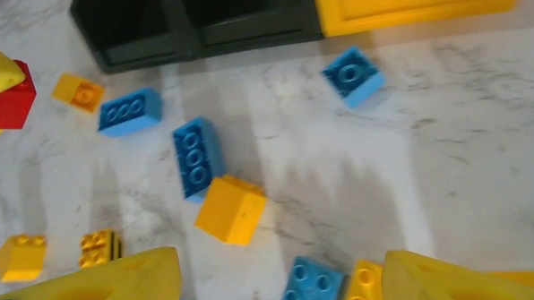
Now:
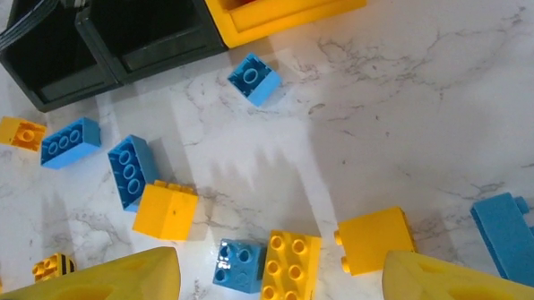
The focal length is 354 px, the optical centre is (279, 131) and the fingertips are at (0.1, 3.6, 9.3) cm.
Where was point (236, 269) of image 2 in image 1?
[310, 294]
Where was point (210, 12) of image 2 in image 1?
out of view
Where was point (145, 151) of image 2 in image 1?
[212, 137]
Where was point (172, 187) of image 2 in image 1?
[244, 186]
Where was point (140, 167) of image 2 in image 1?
[207, 156]
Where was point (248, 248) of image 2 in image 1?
[328, 275]
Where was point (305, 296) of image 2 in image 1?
out of view
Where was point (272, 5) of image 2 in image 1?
out of view
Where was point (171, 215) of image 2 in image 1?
[240, 217]
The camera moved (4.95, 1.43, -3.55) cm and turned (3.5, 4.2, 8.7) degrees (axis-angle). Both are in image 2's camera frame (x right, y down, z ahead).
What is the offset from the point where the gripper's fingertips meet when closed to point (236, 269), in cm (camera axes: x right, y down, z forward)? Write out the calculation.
In image 1: (310, 294)
Lens distortion: small
With the camera's turn undone = (310, 294) rotated by (-3.5, -4.2, -8.7) degrees = (311, 315)
Disparity in x = 311 - 236 = 75 px
Pixels from centre = 311 - 279 = 32 px
Depth = (focal length · move right - pixels from centre · move ahead) / disparity = (354 · 4.95 - 32 · (-3.55)) / 75 = (1752.3 - (-113.6)) / 75 = 1865.9 / 75 = 24.9 cm
Right of the camera = (x - centre x) · depth / focal length = (236 - 279) · 24.9 / 354 = -3.0 cm
Down from the camera = (y - centre y) · depth / focal length = (269 - 131) · 24.9 / 354 = 9.7 cm
Offset = (right, down, depth) - fingertips = (-3.0, 9.7, 24.9) - (0.1, 3.6, 9.3) = (-3.1, 6.1, 15.6) cm
Would the fingertips close on that exact spot? no
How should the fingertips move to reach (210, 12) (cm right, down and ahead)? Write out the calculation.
In image 1: out of view, so can't triangulate
Depth ≈ 28.7 cm
Right of the camera = (x - centre x) · depth / focal length = (210 - 279) · 28.7 / 354 = -5.6 cm
Down from the camera = (y - centre y) · depth / focal length = (12 - 131) · 28.7 / 354 = -9.6 cm
Offset = (right, down, depth) - fingertips = (-5.6, -9.6, 28.7) - (0.1, 3.6, 9.3) = (-5.7, -13.2, 19.4) cm
Would the fingertips close on that exact spot? no
